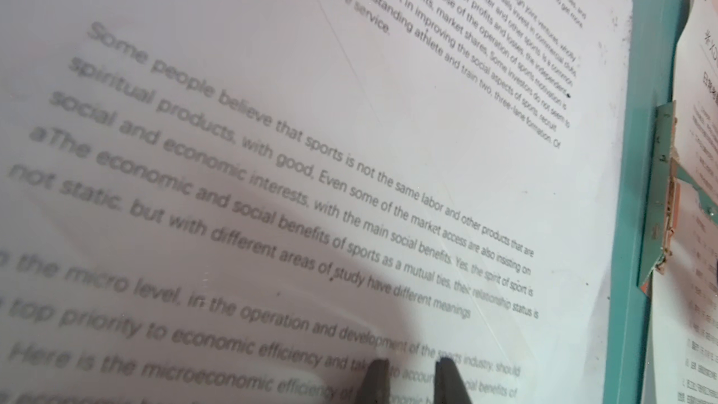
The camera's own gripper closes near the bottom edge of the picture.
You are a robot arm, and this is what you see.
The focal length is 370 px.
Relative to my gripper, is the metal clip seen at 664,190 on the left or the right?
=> From what I can see, right.
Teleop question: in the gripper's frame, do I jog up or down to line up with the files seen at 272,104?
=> Go up.
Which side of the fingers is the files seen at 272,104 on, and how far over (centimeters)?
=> Looks like 3.0 centimeters left.
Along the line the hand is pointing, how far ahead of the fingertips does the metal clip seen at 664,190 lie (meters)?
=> 0.107 meters in the pointing direction.
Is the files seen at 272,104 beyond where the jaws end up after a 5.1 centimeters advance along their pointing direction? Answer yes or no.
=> no
